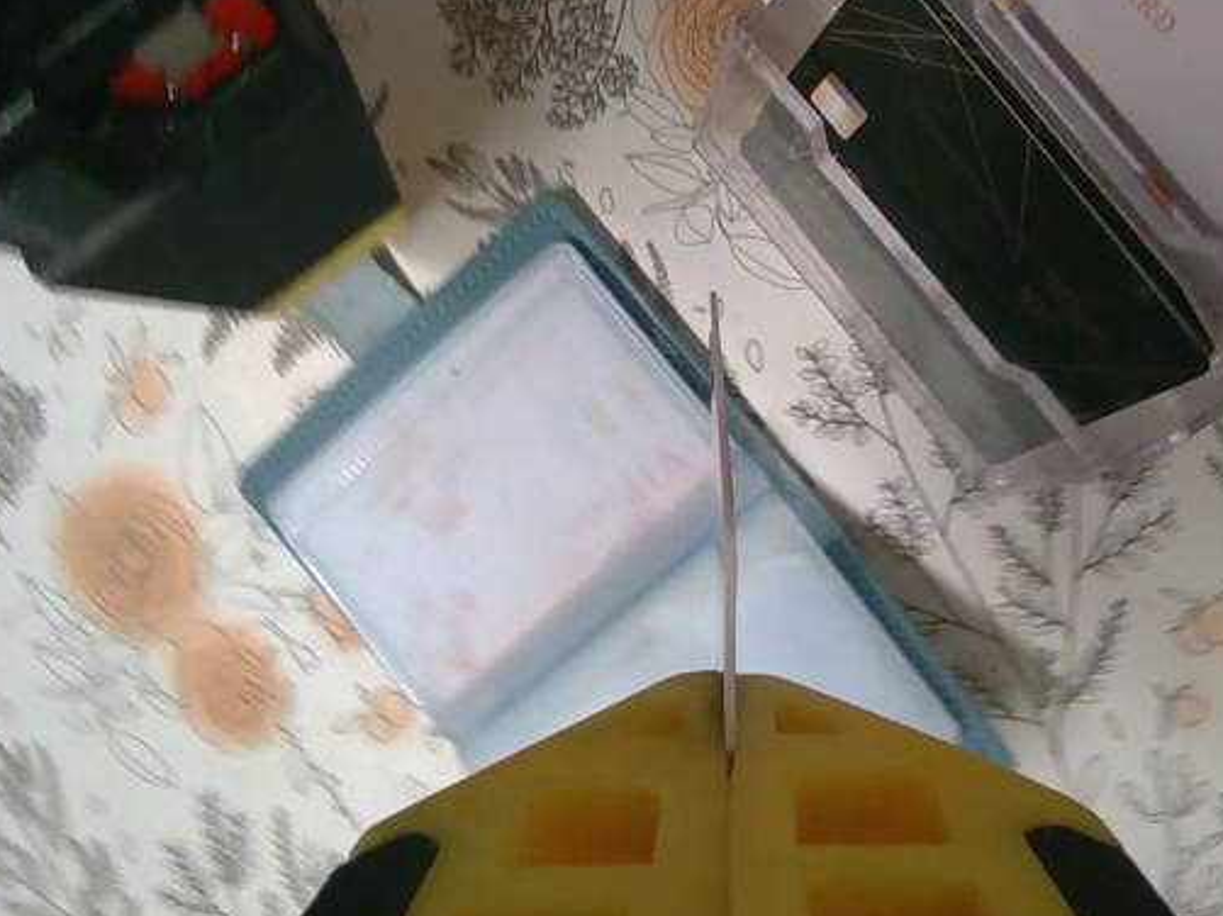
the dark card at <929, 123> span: 8.5 centimetres.
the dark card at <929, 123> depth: 16.5 centimetres.
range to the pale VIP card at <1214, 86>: 14.6 centimetres.
